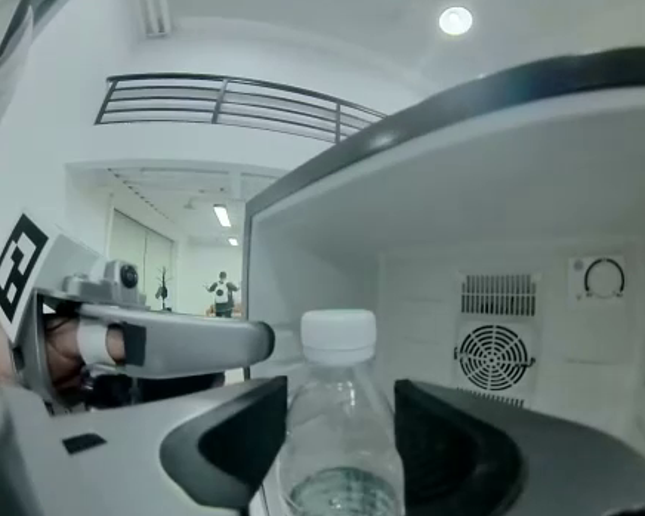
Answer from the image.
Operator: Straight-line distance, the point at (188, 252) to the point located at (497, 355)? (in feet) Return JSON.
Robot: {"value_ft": 21.0}
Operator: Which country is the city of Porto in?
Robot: Portugal
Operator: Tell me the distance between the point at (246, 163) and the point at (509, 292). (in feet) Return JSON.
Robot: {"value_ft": 8.4}
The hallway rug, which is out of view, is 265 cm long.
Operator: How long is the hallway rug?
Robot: 265 cm
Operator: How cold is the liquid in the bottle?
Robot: I can't tell the liquid's temperature from a photo.
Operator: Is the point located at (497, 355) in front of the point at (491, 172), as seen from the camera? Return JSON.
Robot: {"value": false}
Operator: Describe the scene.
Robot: A gripper holds a clear plastic bottle in front of an open, white-lined compartment with vents on its back wall. Another gripper-like device with a black-and-white marker is on the left. Behind it is a bright white interior with a railing above and a room further back.
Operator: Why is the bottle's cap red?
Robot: The bottle's cap isn't red; it's white.
